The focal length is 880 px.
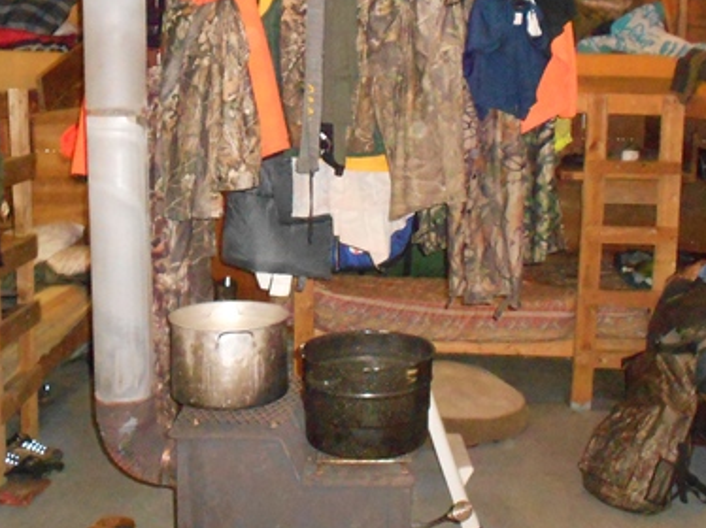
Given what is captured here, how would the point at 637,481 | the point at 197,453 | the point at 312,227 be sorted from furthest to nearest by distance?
the point at 637,481
the point at 312,227
the point at 197,453

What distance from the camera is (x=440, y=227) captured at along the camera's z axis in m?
3.33

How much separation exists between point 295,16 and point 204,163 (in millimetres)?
564

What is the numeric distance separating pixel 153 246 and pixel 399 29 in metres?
1.12

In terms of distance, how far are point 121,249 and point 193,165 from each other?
1.28 feet

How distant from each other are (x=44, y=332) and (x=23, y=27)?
1860mm

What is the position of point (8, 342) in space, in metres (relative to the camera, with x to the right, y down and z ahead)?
(-1.50, 0.34, 3.83)

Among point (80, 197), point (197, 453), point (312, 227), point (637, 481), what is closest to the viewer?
point (197, 453)

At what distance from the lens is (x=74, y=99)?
18.2 ft

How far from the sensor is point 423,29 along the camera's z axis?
2797 millimetres

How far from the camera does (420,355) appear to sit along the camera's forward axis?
2786mm

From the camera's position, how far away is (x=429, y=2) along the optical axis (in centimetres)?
279

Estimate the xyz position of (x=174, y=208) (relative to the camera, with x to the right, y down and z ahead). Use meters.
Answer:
(-0.59, -0.19, 2.92)

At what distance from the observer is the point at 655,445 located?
12.0ft

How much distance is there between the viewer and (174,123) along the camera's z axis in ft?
9.45

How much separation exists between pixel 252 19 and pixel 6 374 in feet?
7.18

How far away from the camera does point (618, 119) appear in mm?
6762

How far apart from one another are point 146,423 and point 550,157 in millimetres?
1826

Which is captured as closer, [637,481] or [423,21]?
[423,21]

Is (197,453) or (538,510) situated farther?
(538,510)

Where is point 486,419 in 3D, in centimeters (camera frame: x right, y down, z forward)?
(64, 75, 428)

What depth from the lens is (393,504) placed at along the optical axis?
8.12 feet

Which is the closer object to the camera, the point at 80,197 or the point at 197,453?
the point at 197,453
